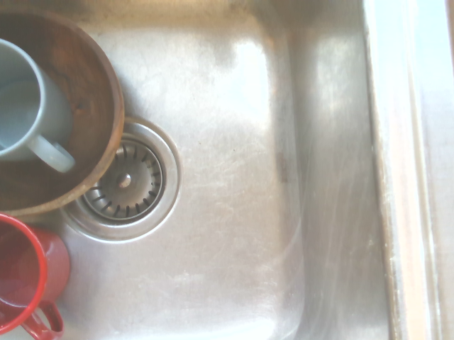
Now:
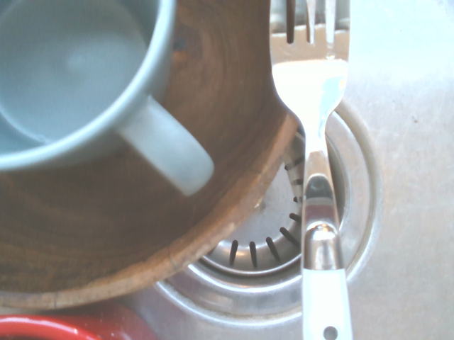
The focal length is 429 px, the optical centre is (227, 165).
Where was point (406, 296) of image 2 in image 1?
[191, 229]
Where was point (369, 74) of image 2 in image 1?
[178, 119]
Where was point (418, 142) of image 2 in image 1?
[200, 153]
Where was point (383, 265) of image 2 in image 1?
[181, 213]
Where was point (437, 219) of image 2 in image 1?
[208, 192]
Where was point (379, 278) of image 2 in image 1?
[179, 220]
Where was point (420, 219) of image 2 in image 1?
[200, 191]
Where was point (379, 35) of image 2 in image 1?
[183, 100]
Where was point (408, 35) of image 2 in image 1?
[198, 101]
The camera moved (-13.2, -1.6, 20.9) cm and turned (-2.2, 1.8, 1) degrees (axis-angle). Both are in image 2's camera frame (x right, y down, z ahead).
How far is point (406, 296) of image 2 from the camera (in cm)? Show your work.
In image 1: (191, 229)
Lens distortion: small
Without the rotation = (191, 229) rotated by (2.2, -1.8, -1) degrees = (179, 213)
Parallax in x = 179 − 406 = -227 px
Pixels from centre = 179 − 227 = -48 px
Depth = (focal length × move right − pixels from centre × move ahead) ÷ parallax = (429 × (-13.2) − (-48) × 20.9) ÷ (-227) = (-5662.8 − (-1003.2)) ÷ (-227) = -4659.6 ÷ (-227) = 20.5 cm
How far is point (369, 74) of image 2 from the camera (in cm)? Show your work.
In image 1: (178, 119)
Lens distortion: small
Without the rotation = (178, 119) rotated by (2.2, -1.8, -1) degrees = (163, 103)
Parallax in x = 163 − 369 = -206 px
Pixels from centre = 163 − 227 = -64 px
Depth = (focal length × move right − pixels from centre × move ahead) ÷ parallax = (429 × (-13.2) − (-64) × 20.9) ÷ (-206) = (-5662.8 − (-1337.6)) ÷ (-206) = -4325.2 ÷ (-206) = 21.0 cm
